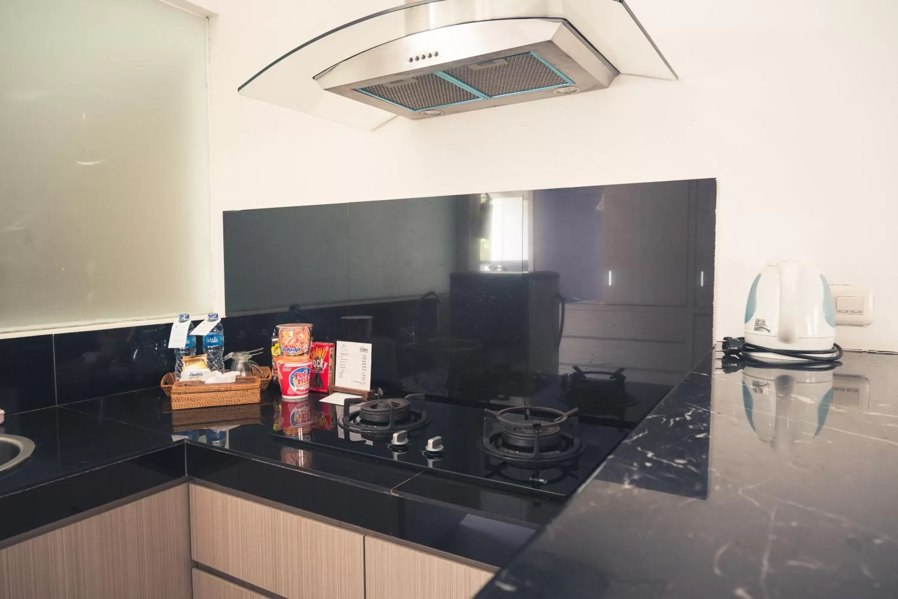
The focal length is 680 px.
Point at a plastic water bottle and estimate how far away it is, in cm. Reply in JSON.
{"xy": [184, 349], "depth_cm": 201.7}
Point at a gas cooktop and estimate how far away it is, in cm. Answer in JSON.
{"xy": [462, 439], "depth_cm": 142.6}
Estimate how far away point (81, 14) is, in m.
1.90
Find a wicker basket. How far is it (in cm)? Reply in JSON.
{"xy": [255, 371], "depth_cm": 195.5}
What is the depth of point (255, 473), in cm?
138.8
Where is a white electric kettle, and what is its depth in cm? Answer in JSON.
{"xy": [790, 314], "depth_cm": 125.1}
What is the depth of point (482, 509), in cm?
114.1
